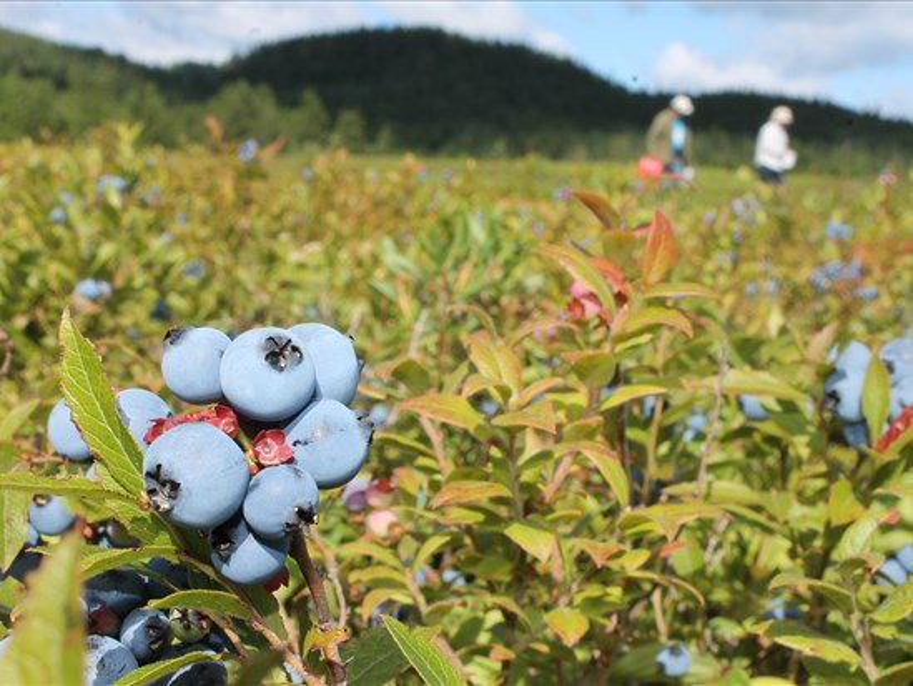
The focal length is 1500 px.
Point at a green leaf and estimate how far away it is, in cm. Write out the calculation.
Location: (97, 408)
Edge pixels: (64, 312), (133, 493)
Span in the image = sqrt((133 - 64)**2 + (493 - 312)**2) = 194 px
Real span ~ 1.8 cm
Depth = focal length * real span / span in the image = 1500 * 1.8 / 194 = 13.9 cm
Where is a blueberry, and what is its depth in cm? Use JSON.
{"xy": [195, 475], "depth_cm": 13.6}
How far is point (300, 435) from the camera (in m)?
0.14
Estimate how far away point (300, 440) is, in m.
0.14
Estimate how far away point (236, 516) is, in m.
0.14
